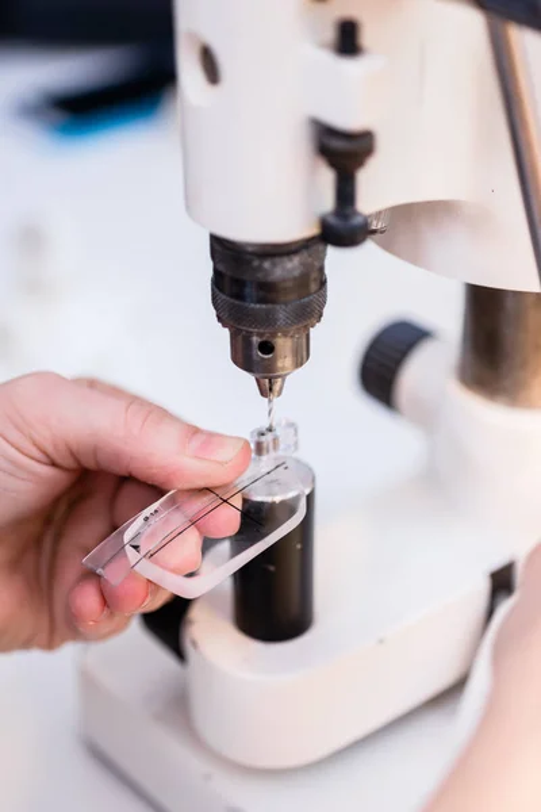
### Which is the more distant of the drill chuck and the black cylinder?
the black cylinder

### What's the range from the camera to the clear lens? Measure in centimetres.
46.5 cm

### Depth reading at the black adjustment knob located at (346, 163)? Measure in centimetres.
38.6 cm

### quick q: the point at (318, 154) under 91 cm from the cam?
yes

### What depth does the camera see the point at (54, 295) at? Measure in centimetres.
69.5 cm

